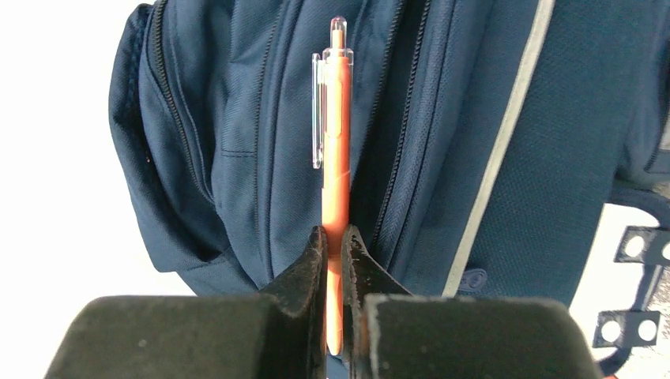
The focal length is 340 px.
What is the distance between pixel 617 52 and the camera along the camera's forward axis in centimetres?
15.3

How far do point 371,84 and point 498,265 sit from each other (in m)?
0.11

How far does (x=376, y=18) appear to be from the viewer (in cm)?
13.3

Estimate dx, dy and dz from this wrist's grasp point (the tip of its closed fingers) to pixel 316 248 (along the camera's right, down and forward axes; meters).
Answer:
(-0.007, 0.000, -0.034)

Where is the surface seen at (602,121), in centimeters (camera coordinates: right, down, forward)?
(12.7, -3.5, 16.3)

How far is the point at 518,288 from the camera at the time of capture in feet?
0.60

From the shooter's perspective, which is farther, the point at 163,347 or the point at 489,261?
the point at 489,261

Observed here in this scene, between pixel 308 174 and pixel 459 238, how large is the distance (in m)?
0.08

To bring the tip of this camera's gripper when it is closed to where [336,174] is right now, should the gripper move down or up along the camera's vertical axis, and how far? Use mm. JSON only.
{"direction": "up", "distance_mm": 26}

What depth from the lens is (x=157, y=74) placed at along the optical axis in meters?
0.17

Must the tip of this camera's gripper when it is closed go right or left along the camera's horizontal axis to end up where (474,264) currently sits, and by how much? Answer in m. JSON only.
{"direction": "right", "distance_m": 0.071}

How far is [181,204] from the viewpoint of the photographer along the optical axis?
0.20 meters

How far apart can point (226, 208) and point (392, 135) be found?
3.93 inches

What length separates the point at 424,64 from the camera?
129 millimetres

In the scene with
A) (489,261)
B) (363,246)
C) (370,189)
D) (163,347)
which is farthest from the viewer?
(489,261)

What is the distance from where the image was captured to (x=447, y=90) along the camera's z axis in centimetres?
12.7

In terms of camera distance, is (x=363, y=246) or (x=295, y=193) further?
(x=295, y=193)

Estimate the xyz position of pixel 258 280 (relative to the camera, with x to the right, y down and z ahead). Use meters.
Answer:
(-0.051, 0.056, 0.218)

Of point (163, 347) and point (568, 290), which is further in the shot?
point (568, 290)

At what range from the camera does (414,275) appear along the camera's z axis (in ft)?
0.54

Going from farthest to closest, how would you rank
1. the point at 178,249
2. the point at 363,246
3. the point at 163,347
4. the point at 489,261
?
the point at 178,249 > the point at 489,261 > the point at 363,246 > the point at 163,347

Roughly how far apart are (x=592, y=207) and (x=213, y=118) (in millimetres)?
203

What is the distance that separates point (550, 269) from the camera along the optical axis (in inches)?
7.16

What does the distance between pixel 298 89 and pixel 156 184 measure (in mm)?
109

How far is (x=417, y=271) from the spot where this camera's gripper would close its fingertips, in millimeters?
45

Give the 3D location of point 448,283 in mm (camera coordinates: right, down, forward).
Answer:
(54, 44, 167)

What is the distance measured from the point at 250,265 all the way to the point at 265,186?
2.62 inches
